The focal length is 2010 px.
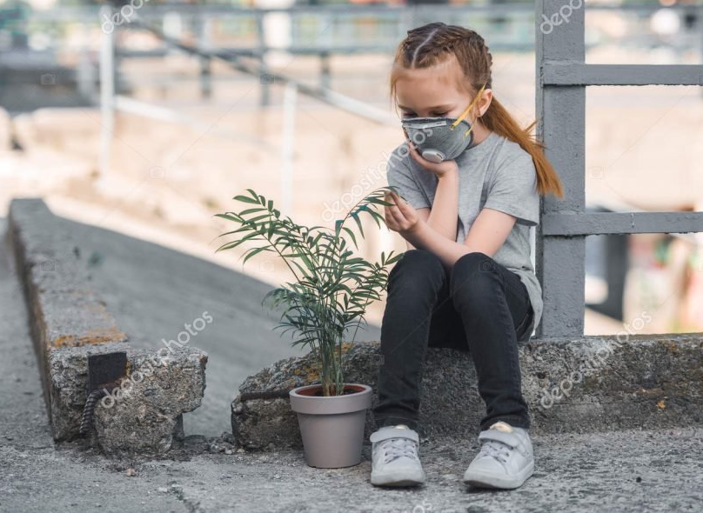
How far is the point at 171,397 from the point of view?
4853 mm

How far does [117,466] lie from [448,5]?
53.1ft

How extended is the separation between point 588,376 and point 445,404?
37cm

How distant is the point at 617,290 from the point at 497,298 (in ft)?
82.1

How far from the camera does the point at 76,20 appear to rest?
20289 millimetres

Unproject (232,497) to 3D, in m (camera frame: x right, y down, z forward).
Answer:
(-0.25, 0.51, 4.23)

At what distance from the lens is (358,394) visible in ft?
15.0

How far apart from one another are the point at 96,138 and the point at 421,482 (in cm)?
1353

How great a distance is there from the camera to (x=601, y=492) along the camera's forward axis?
4.16 meters

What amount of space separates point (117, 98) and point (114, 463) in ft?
42.3

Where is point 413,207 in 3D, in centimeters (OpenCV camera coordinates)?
(15, -12, 487)

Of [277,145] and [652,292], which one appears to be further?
[652,292]

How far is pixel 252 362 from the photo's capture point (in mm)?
8607

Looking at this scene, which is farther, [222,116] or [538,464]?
[222,116]

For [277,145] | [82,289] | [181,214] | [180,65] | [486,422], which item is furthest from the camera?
[180,65]

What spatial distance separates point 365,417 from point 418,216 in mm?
699

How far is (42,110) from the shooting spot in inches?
760

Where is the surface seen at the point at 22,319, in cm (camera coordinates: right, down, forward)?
(-134, 26, 816)

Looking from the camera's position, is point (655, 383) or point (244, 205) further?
point (244, 205)

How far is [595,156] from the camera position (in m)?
18.8

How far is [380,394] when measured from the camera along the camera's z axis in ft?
14.9

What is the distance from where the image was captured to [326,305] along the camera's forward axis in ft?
15.4

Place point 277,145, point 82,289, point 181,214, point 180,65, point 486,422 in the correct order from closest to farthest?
point 486,422, point 82,289, point 181,214, point 277,145, point 180,65
